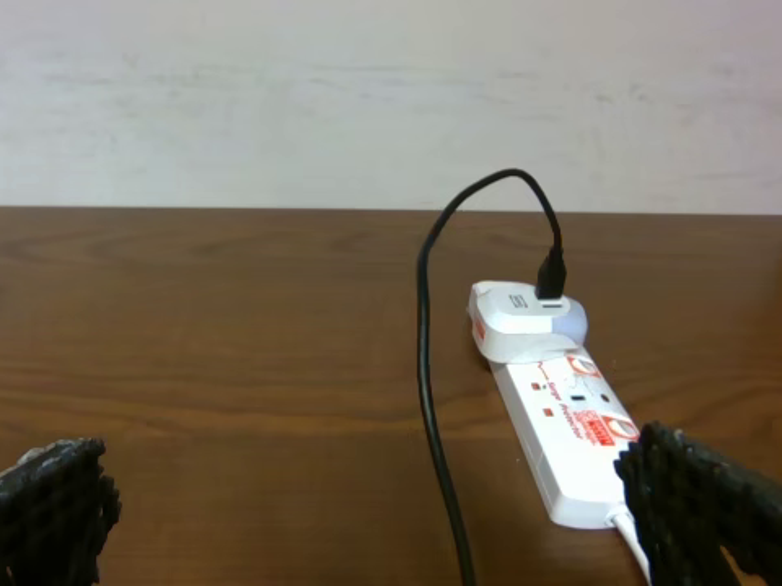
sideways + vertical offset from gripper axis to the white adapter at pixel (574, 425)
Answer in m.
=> 0.125 m to the right, then 0.121 m down.
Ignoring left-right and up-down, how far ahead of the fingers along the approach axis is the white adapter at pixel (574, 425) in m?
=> 0.167 m.
